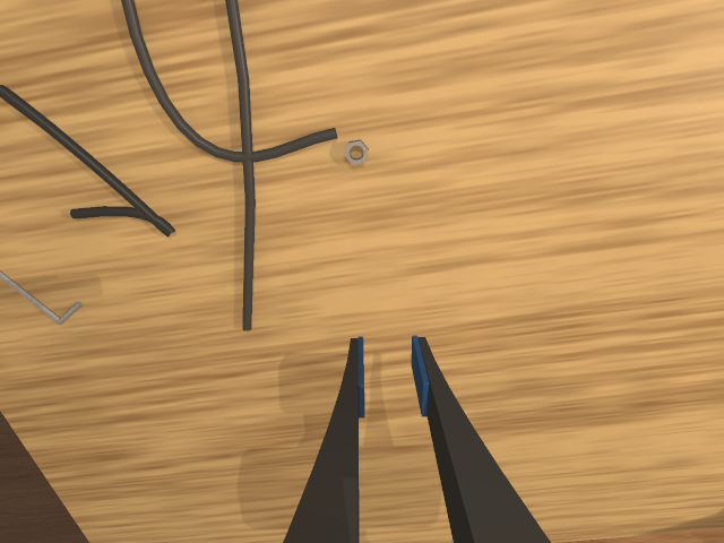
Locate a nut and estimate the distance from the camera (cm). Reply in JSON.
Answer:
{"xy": [356, 160], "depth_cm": 25.2}

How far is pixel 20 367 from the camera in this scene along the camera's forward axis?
32.9 cm

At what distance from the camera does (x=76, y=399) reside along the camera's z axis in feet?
1.12

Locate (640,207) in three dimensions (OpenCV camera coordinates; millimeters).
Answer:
(179, -41, 268)

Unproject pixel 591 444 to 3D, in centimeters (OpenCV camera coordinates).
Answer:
(19.5, 14.7, 35.5)

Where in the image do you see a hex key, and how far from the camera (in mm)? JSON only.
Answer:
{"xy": [39, 303], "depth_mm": 301}

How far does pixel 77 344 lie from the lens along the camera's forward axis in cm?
31.9

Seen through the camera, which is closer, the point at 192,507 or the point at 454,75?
the point at 454,75

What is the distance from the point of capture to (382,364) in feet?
1.06

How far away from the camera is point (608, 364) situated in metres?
0.32

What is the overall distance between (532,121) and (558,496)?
0.34 metres

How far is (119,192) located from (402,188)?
17.8 centimetres

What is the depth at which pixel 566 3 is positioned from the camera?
0.727 feet

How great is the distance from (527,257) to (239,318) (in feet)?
0.69

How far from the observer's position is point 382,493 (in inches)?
15.14

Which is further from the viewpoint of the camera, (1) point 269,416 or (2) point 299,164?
(1) point 269,416

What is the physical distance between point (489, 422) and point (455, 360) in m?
0.07

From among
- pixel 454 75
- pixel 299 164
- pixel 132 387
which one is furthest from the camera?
pixel 132 387

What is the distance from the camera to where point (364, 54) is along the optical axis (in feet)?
0.77
